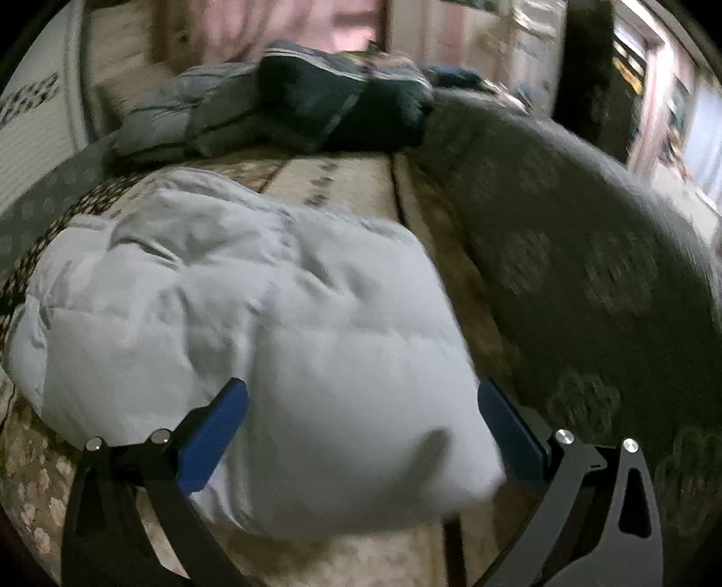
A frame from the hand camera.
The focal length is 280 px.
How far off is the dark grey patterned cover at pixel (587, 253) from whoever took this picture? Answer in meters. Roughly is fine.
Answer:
0.18 meters.
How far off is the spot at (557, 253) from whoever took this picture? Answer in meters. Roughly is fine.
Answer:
0.22 meters.
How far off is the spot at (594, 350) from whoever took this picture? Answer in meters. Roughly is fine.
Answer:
0.16 meters.
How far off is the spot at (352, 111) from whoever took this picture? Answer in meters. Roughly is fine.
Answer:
0.68 meters.
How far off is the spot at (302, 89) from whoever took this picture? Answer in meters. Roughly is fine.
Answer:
0.63 meters.
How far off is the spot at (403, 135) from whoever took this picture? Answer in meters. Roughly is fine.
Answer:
0.71 meters.
